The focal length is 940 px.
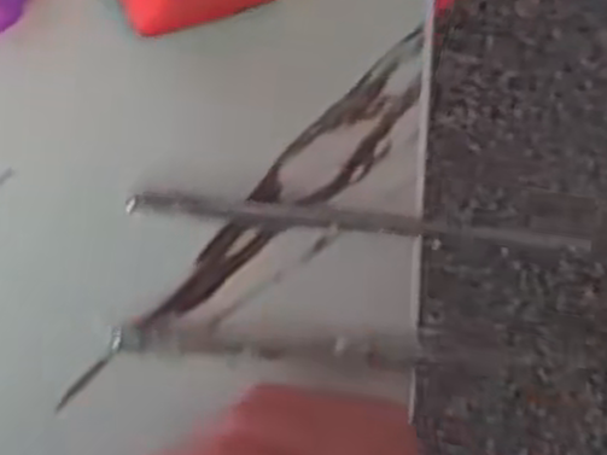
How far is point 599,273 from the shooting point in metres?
1.237

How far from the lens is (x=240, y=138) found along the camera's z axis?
0.352 metres

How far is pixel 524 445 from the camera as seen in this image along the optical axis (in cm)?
119.1

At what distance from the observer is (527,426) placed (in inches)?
47.03

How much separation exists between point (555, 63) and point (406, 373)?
92.0 cm

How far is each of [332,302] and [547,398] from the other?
911 mm

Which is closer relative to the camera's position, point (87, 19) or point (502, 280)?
point (87, 19)

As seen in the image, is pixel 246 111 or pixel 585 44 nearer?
pixel 246 111

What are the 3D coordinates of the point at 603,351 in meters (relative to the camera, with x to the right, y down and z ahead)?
(0.364, 0.154, 1.231)

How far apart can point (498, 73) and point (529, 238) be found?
0.203 metres

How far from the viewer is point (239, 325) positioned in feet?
1.137

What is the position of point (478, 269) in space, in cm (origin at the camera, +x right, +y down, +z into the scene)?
(20.5, 5.1, 117.3)

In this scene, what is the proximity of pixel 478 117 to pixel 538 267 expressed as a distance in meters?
0.196

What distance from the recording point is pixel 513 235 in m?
1.189

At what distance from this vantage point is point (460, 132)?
116.6 cm

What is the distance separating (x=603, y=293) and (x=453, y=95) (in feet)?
1.016

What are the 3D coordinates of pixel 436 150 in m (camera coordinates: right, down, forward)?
(0.154, -0.092, 1.156)

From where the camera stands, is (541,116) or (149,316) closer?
(149,316)

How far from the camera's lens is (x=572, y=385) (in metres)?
1.214

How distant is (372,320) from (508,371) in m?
0.860

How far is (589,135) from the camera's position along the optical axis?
123.5 centimetres
